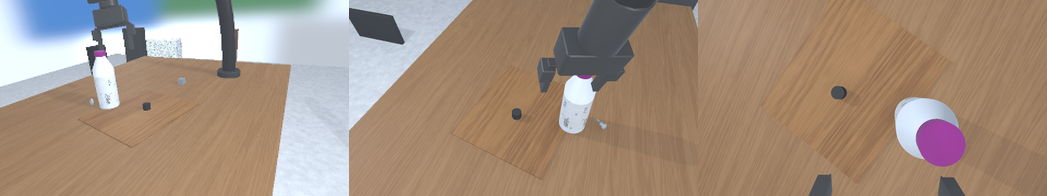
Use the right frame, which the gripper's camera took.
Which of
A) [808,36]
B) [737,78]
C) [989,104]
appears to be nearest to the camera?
[989,104]

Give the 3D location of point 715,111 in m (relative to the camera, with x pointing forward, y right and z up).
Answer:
(0.316, -0.294, -0.025)

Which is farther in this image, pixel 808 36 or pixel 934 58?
pixel 808 36

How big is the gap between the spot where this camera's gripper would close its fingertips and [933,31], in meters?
0.237

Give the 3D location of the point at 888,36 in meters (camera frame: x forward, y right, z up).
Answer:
(0.274, 0.026, 0.100)

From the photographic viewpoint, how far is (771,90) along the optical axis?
0.302 m

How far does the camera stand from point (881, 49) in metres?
0.275

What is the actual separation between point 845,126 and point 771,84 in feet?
0.507

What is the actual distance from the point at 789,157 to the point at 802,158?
0.025 meters

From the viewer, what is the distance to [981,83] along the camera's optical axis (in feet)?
0.854

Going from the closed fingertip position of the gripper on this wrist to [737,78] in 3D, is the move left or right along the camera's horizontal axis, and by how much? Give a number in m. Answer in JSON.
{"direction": "left", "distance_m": 0.257}

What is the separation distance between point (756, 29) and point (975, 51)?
1.225 ft

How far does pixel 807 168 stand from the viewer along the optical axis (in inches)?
11.68

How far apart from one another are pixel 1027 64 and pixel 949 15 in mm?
136

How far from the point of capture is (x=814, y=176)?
0.296m

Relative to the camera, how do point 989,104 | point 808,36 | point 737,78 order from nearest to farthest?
point 989,104, point 808,36, point 737,78

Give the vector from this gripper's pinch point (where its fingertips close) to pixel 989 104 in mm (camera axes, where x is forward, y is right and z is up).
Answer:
(134, 170, 54)

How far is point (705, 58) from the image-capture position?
1.040ft

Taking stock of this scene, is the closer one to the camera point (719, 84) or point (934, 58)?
point (934, 58)

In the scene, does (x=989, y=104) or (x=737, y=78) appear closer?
(x=989, y=104)

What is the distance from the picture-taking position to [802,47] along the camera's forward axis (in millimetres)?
291

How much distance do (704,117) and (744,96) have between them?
0.094 m

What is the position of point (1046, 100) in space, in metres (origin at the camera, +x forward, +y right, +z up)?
(0.250, 0.257, -0.004)

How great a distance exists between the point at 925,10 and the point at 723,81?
381mm

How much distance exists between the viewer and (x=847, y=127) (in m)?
0.284

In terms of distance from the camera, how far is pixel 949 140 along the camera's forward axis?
4.36 inches
